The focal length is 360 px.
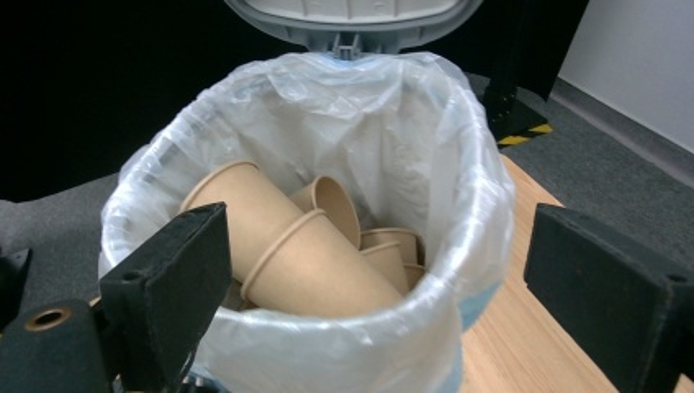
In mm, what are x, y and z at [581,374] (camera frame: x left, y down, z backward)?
(-215, 162, -322)

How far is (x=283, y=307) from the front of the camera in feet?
0.64

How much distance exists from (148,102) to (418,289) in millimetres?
1296

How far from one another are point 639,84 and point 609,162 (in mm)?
299

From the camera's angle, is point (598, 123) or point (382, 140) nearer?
point (382, 140)

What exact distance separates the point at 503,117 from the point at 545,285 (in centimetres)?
160.5

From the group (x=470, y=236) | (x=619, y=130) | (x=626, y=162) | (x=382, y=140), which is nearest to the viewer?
(x=470, y=236)

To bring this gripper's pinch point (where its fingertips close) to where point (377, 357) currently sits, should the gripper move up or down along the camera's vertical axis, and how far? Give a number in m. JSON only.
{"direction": "down", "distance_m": 0.053}

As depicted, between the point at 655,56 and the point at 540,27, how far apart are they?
401mm

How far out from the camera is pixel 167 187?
0.21 meters

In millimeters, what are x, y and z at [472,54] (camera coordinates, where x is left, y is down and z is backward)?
(-550, -615, -1543)

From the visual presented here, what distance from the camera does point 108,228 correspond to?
168 millimetres

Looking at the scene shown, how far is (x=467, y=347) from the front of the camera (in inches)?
13.67

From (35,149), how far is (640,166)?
208.4 cm

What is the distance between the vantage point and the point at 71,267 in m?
1.24

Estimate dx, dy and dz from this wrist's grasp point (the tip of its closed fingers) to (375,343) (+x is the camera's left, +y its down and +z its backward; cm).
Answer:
(-0.2, 4.5, -1.3)

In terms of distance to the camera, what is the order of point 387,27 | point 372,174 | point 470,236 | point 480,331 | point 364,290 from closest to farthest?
point 470,236, point 364,290, point 387,27, point 372,174, point 480,331

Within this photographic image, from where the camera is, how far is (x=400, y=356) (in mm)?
137

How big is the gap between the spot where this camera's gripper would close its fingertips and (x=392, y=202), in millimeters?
228

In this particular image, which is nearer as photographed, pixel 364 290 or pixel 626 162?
pixel 364 290

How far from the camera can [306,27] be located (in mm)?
258

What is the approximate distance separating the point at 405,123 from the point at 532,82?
4.328ft

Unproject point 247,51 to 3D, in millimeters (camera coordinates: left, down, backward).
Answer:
(328, -484, -1187)

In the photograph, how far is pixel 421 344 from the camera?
5.46 inches

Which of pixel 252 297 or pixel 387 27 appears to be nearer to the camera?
pixel 252 297

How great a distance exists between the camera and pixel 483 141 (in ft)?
0.62

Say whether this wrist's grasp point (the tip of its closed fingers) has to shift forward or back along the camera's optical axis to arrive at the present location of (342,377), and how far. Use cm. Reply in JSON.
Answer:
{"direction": "forward", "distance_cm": 2.2}
